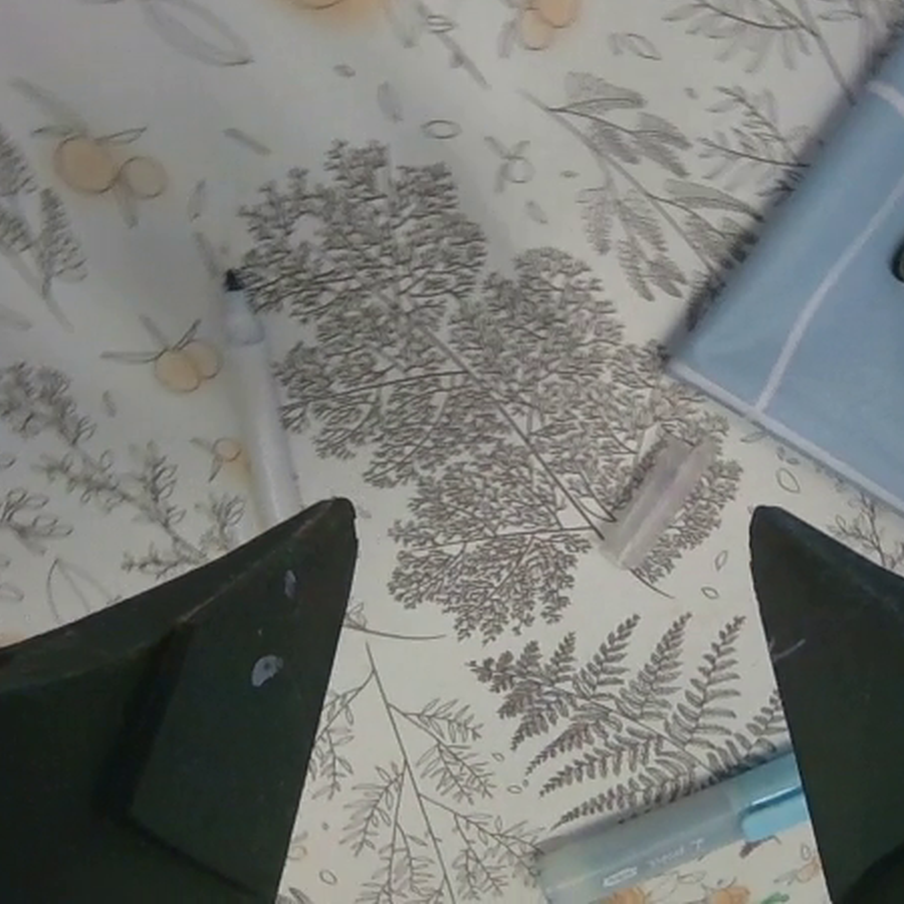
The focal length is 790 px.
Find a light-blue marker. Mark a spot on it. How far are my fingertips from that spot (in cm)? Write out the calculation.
Where the fingertips would meet: pixel (549, 524), depth ≈ 14.9 cm
Light-blue marker: pixel (754, 804), depth ≈ 27.4 cm
Ahead = object depth − fingertip depth = 27.4 − 14.9 = 12.5 cm
Right of the fingertips ≈ 7.1 cm
Down from the fingertips ≈ 11.4 cm
Distance = √(ahead² + right² + down²) = √(12.5² + 7.1² + 11.4²) = 18.3 cm
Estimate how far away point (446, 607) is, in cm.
22.9
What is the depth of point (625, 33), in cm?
17.9
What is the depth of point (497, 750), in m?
0.256
